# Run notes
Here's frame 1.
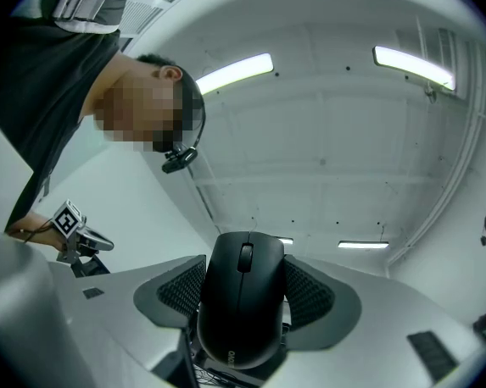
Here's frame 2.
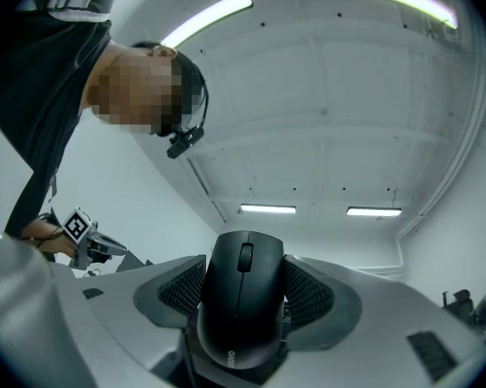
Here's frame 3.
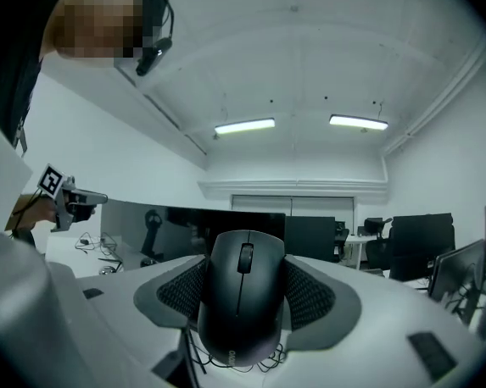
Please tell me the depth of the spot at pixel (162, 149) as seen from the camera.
2.52 meters

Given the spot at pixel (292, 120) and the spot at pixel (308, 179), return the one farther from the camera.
The spot at pixel (308, 179)

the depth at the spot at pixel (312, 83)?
1.68 meters

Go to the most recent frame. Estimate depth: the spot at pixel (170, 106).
2.48 meters

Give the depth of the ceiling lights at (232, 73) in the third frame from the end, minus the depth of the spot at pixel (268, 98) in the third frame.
-1.15 meters

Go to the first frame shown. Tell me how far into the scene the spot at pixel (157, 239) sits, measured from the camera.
2.16 meters

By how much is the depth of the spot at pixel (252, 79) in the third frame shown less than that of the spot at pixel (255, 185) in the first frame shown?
1.08 meters

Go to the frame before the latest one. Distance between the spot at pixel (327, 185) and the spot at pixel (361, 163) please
0.82 meters

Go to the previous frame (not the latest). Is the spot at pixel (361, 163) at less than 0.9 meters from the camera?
No

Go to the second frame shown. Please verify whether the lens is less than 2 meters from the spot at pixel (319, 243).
No

